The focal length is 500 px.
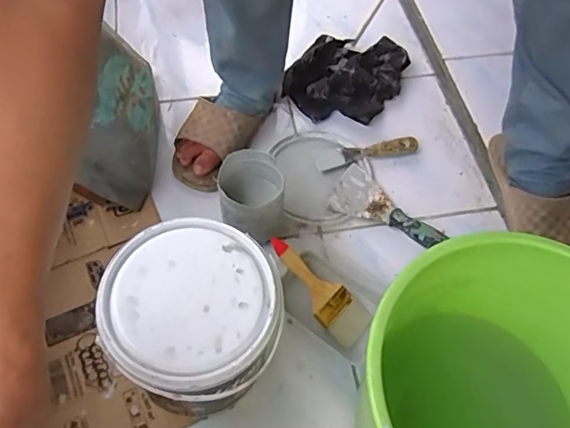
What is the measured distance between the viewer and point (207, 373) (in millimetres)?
464

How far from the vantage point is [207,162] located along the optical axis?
0.786m

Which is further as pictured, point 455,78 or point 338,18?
point 338,18

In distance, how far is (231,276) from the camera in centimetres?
50.8

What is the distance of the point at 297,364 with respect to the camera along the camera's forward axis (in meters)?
0.657

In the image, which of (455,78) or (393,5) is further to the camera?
(393,5)

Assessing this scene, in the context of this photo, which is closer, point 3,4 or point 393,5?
point 3,4

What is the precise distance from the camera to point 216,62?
759 millimetres

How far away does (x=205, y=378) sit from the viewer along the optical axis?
0.464m

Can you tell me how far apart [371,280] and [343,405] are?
6.65 inches

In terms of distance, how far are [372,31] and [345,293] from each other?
59.4cm

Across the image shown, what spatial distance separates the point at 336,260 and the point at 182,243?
0.902 ft

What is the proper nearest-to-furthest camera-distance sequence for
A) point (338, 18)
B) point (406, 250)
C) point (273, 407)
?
point (273, 407)
point (406, 250)
point (338, 18)

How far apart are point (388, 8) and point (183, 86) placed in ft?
1.506

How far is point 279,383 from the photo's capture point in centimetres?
64.6

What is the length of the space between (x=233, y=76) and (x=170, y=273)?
1.188 ft

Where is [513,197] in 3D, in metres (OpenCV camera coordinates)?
(0.337, -0.024, 0.738)

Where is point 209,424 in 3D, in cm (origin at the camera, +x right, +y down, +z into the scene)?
(-9.4, 26.2, 62.2)

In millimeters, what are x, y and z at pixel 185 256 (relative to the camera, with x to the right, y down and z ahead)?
(-103, 44, 519)

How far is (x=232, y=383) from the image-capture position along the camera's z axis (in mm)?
477

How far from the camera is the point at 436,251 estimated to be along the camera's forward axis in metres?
0.471

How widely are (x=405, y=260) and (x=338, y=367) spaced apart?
0.595 ft

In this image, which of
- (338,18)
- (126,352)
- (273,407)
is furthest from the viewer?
(338,18)
